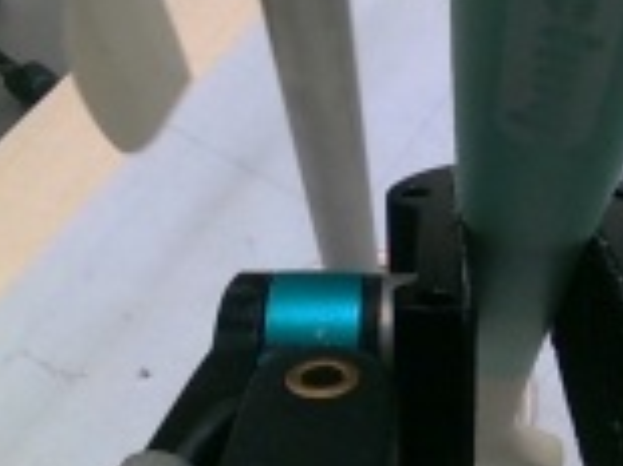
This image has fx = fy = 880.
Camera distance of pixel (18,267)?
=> Pixel (18,267) sits about 18.8 inches away.
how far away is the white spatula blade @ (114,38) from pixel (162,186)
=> ~10.3 inches
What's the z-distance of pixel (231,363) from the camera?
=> It's 3.3 inches away.
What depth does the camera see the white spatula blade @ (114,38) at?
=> Around 8.9 inches.
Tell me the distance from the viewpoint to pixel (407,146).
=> Around 18.8 inches.
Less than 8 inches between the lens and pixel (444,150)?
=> No.
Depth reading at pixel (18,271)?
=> About 18.7 inches from the camera.
